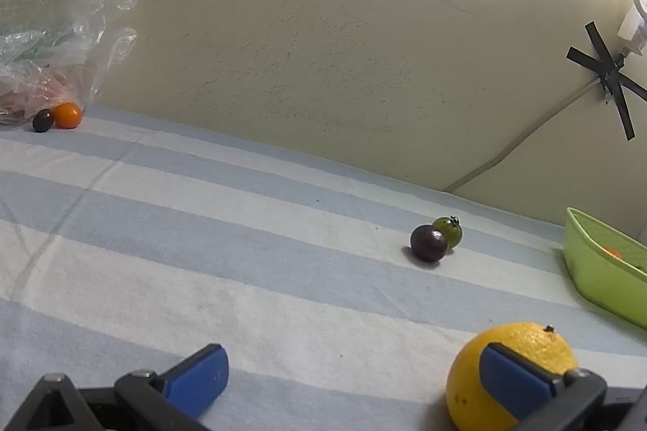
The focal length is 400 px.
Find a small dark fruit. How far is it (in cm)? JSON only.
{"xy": [429, 242], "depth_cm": 29.8}
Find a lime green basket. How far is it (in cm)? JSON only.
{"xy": [639, 286], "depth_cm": 31.2}
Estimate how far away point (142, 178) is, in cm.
27.7
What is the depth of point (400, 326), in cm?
22.5
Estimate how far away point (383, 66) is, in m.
0.44
